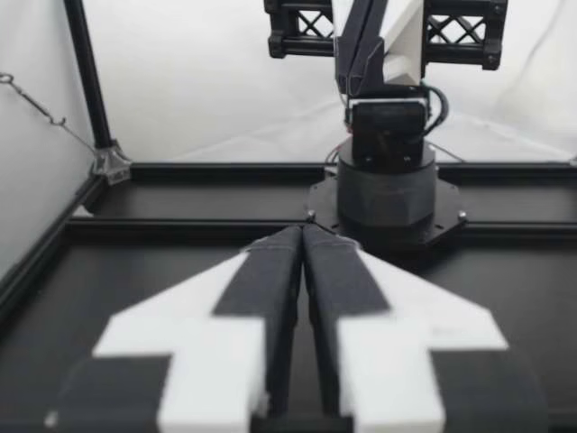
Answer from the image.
Seen from the camera, pixel (82, 32) lies at a depth of 69.4 cm.
Looking at pixel (396, 345) and pixel (126, 150), the one further back is pixel (126, 150).
Judging by eye, pixel (299, 193) is 70.9 cm from the camera.
